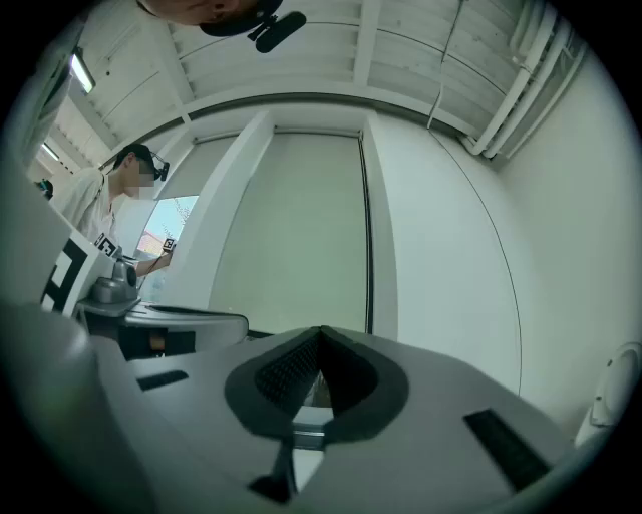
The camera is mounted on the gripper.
(1) Quick one: depth of the blind @ (297, 231) in cm? Answer in a sentence.
Solution: I'd say 72.7 cm.
(2) Check which of the spot at pixel (336, 147) and the spot at pixel (387, 228) is farther from the camera. Tell me briefly.
Solution: The spot at pixel (336, 147), I'd say.
(3) The blind @ (297, 231) and the spot at pixel (271, 320): distance in cm? Answer in a sentence.
Solution: I'd say 42.3 cm.
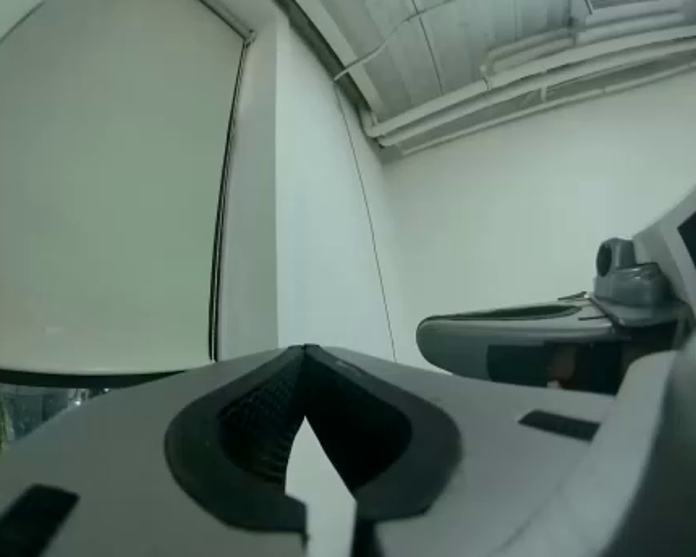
(4) Quick one: depth of the spot at pixel (193, 242) in cm? Answer in a sentence.
Solution: I'd say 54.2 cm.
(5) Check which of the spot at pixel (123, 266) and the spot at pixel (314, 222) is farther from the camera. Tell me briefly.
Solution: The spot at pixel (314, 222), I'd say.
(6) The spot at pixel (123, 266) and the spot at pixel (415, 55): distance in cm? Answer in a sentence.
Solution: I'd say 207.7 cm.
